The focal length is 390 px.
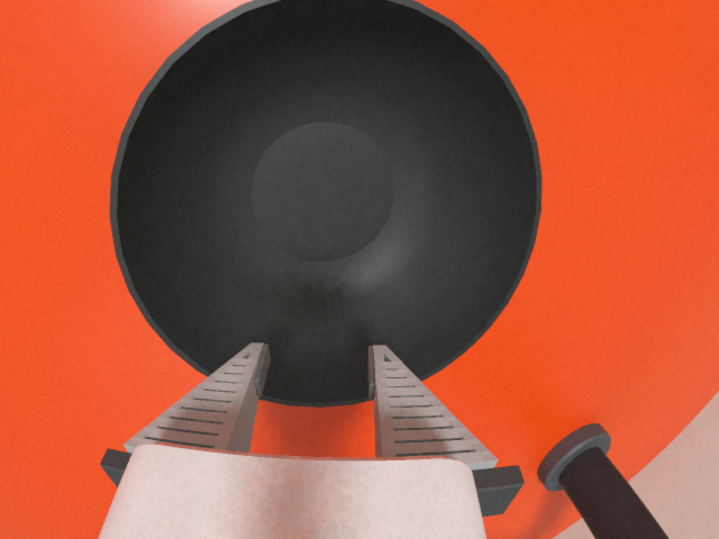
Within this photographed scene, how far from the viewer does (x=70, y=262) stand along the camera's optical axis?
0.174 m

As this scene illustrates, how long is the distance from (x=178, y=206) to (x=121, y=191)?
0.036 metres

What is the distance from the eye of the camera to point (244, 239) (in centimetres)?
18.6

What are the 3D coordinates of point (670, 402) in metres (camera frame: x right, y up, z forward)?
(0.415, -0.176, 0.389)

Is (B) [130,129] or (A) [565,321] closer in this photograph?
(B) [130,129]

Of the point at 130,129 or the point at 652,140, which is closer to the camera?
the point at 130,129

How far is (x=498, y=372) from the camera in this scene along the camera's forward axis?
0.271m

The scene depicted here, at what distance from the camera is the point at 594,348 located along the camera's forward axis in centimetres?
29.0

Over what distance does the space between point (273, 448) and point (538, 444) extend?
9.86 inches

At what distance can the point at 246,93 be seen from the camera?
14.9 cm

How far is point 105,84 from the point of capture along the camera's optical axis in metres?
0.145

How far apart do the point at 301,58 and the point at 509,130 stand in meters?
0.090

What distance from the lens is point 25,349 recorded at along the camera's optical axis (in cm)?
18.6

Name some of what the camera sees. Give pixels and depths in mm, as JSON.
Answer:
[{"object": "bowl", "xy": [326, 193], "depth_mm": 188}]

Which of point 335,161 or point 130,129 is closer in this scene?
point 130,129

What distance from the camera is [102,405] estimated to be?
0.214 m

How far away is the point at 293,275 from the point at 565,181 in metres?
0.174

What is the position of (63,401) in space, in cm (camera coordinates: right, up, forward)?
(-20.3, -9.2, 20.6)
